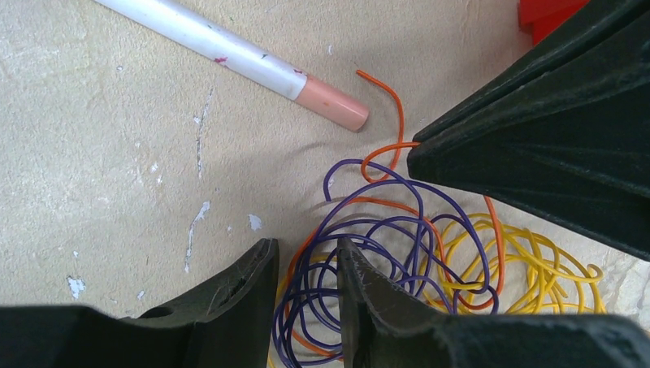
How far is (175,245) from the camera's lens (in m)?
0.14

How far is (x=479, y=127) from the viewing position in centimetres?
10.1

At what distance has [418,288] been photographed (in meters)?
0.17

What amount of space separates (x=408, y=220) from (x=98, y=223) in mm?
132

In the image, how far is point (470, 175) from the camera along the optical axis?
0.12 metres

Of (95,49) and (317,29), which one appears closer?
(95,49)

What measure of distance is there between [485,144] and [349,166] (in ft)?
0.22

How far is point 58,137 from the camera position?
0.12 meters

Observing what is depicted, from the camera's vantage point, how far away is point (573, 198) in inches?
4.11

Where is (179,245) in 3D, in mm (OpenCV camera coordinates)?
(-59, 25, 141)

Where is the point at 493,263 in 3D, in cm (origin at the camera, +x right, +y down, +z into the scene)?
(9.2, 4.3, 18.8)

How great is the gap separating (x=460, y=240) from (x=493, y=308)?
0.136 feet

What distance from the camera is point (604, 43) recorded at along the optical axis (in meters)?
0.08

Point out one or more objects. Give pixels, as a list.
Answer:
- orange cable (401, 119)

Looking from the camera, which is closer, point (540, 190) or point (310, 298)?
point (540, 190)

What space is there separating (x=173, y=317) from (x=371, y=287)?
47 mm

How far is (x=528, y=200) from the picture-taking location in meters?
0.11

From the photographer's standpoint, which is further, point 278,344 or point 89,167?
point 278,344
